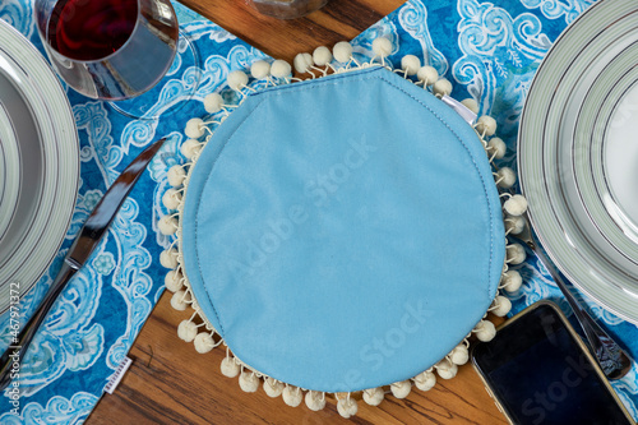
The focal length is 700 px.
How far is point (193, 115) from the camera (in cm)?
53.7
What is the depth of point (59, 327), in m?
0.54
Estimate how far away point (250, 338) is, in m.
0.50
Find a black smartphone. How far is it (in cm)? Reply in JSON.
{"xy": [545, 373], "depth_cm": 50.5}
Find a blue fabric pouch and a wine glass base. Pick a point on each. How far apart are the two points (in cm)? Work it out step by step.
Blue fabric pouch: pixel (343, 230), depth ≈ 49.9 cm
Wine glass base: pixel (167, 87), depth ≈ 53.5 cm
Difference in the image plane ≈ 17.2 cm
Depth difference = 53.5 - 49.9 = 3.6 cm
Total distance = √(difference in the image plane² + depth difference²) = √(17.2² + 3.6²) = 17.6 cm
